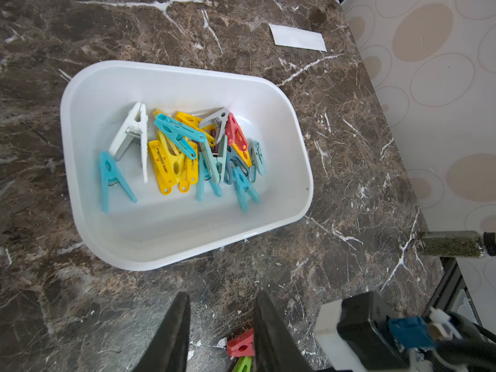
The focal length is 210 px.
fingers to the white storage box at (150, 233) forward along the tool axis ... 11.1 cm.
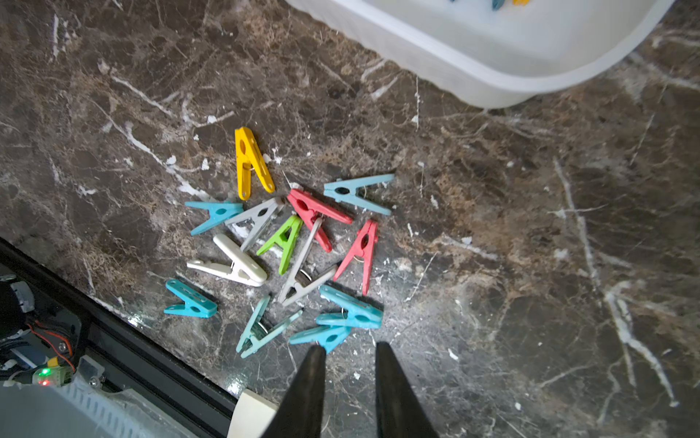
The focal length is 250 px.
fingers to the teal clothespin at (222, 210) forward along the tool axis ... 13.6 cm.
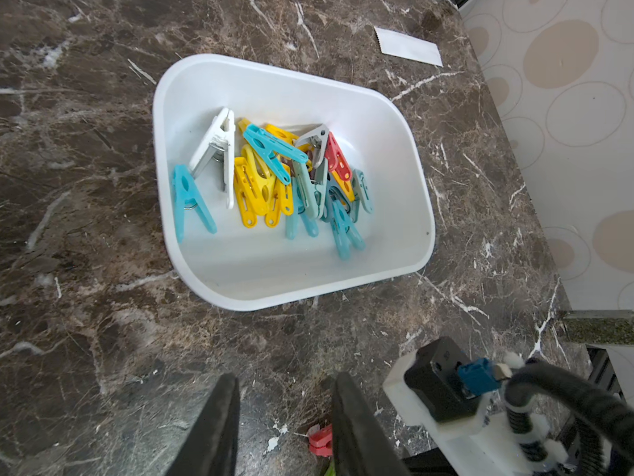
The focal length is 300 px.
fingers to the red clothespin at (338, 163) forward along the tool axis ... 24.1 cm.
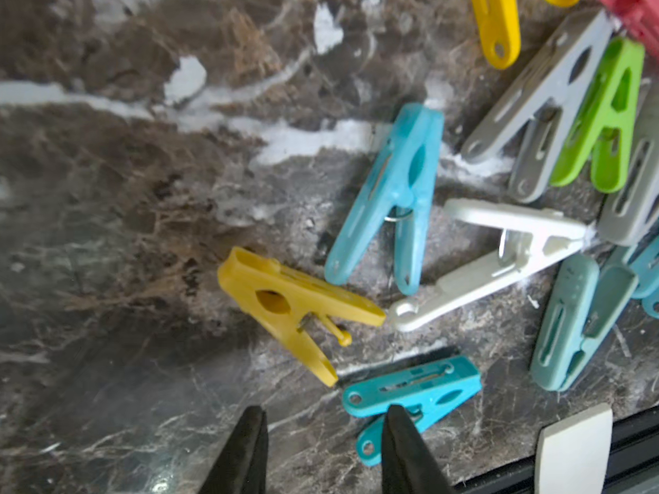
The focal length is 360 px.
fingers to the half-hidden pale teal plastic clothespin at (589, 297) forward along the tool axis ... 5.1 cm.
